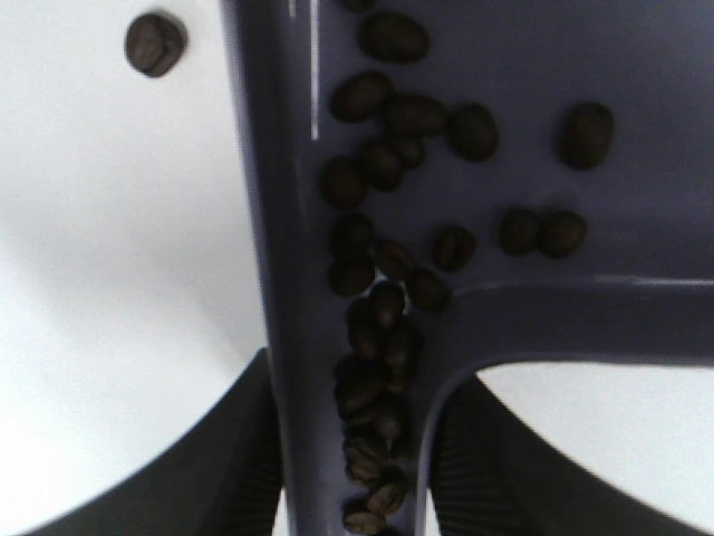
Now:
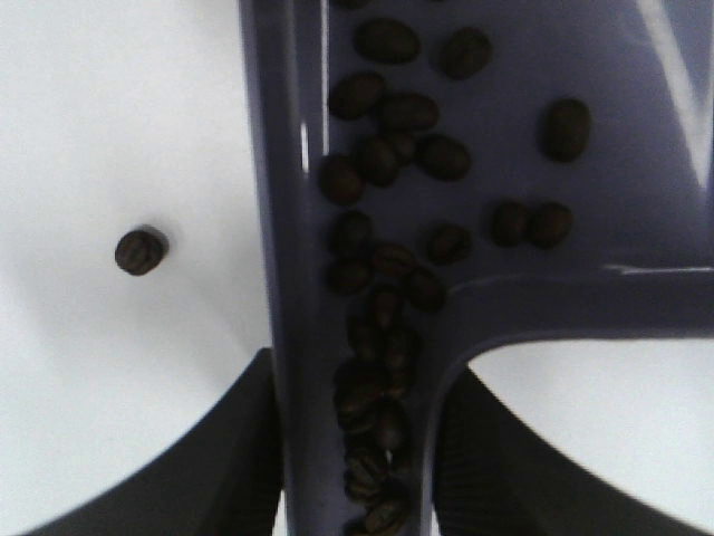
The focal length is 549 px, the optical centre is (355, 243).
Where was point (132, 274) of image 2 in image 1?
[149, 75]
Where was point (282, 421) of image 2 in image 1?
on the gripper
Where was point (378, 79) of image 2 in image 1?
moved
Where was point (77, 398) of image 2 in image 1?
[114, 253]
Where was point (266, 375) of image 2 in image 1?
on the gripper
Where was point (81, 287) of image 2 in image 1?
[95, 107]
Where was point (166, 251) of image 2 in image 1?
[189, 46]
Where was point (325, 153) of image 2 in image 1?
moved
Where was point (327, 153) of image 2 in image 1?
moved
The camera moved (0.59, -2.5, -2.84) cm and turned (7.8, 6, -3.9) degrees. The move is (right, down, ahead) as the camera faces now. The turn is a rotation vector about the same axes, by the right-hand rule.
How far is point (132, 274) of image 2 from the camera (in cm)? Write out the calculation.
In image 1: (149, 75)
Lens distortion: small
Without the rotation = (149, 75) rotated by (-7.8, -6, 3.9) degrees = (99, 133)
Parallax in y = 133 - 274 = -141 px
Pixels from centre = 133 - 243 = -110 px
Depth = (focal length × move down - pixels from centre × move ahead) / parallax = (549 × (-2.5) - (-110) × (-2.84)) / (-141) = (-1372.5 - 312.4) / (-141) = -1684.9 / (-141) = 11.9 cm
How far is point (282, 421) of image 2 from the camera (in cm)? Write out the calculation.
In image 1: it moves with the camera, so can't triangulate
Depth ≈ 10.8 cm
